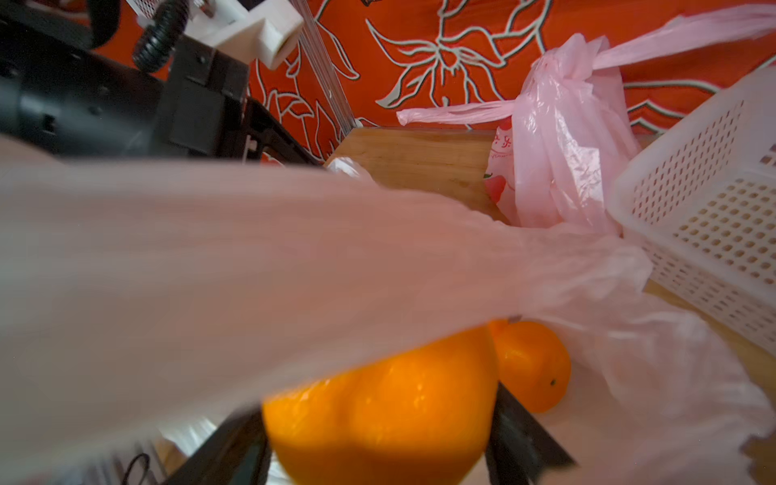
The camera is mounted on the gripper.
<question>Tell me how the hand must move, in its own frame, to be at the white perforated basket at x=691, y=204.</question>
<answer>right by 37.1 centimetres, then down by 2.6 centimetres, then forward by 24.7 centimetres</answer>
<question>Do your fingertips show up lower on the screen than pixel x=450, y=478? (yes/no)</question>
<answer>no</answer>
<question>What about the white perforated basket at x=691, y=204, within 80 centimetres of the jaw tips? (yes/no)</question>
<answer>yes</answer>
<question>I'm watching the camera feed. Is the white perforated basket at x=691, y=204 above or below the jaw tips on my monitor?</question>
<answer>above</answer>
